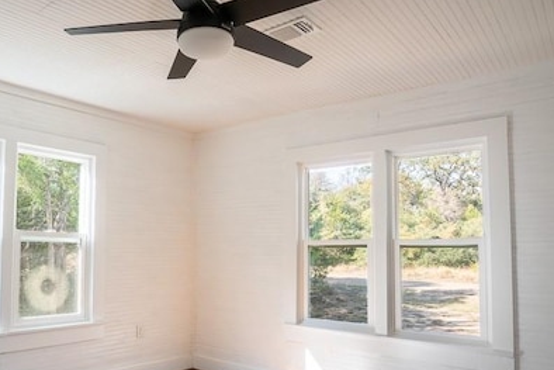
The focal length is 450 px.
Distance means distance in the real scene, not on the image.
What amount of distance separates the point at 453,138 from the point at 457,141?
1.9 inches

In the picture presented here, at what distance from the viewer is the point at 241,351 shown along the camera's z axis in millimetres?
4738

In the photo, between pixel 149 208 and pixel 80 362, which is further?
pixel 149 208

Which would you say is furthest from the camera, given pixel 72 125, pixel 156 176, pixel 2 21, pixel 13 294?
pixel 156 176

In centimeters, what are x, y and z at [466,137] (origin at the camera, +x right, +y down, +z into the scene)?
(144, -35, 384)

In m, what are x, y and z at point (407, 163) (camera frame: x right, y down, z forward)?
(1.11, -0.17, 4.23)

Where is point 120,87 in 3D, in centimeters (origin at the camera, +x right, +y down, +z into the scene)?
(-136, -83, 387)

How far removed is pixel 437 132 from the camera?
3955 mm

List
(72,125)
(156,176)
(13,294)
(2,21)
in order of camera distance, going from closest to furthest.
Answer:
(2,21)
(13,294)
(72,125)
(156,176)

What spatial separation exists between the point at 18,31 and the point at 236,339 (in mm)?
3531

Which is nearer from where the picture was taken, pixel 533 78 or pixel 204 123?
pixel 533 78

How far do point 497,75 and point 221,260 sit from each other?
3077mm

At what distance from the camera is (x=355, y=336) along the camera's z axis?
406 centimetres

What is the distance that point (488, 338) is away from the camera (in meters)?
3.63

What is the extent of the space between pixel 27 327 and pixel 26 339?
0.41 ft

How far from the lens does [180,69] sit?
280 cm

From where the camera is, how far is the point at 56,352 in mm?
3799

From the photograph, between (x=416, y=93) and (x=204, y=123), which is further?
(x=204, y=123)

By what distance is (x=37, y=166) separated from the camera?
13.1 feet

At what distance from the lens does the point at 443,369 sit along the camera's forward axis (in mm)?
3647

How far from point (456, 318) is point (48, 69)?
3785mm

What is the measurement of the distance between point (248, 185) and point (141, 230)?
1.26 m

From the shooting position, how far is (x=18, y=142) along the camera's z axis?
3.77m
